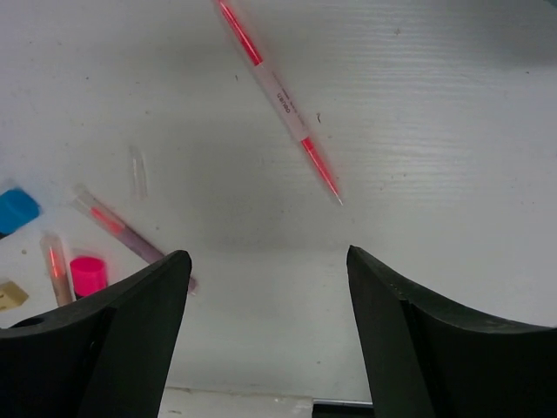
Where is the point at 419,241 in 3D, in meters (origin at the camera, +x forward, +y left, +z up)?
(0.251, -0.102, -0.022)

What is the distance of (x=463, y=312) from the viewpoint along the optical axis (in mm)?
78

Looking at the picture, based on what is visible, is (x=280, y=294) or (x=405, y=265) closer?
(x=405, y=265)

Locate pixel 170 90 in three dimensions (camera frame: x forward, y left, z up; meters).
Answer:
(0.198, 0.064, 0.070)

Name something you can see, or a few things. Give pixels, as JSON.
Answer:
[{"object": "small clear cap", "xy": [137, 171]}]

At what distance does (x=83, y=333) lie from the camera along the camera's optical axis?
0.070 m

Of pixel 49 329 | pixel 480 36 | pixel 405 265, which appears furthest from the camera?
pixel 405 265

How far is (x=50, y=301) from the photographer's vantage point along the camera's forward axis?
0.324m

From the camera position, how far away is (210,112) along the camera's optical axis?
0.205 metres

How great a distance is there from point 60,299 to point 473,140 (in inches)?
13.81

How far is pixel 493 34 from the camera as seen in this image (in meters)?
0.171

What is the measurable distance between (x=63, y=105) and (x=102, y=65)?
0.039m

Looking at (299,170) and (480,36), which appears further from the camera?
(299,170)

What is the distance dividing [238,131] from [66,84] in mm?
104

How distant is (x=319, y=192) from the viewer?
0.232m

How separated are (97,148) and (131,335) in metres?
0.172

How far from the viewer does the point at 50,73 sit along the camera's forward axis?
197 millimetres

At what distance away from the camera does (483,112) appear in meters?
0.194
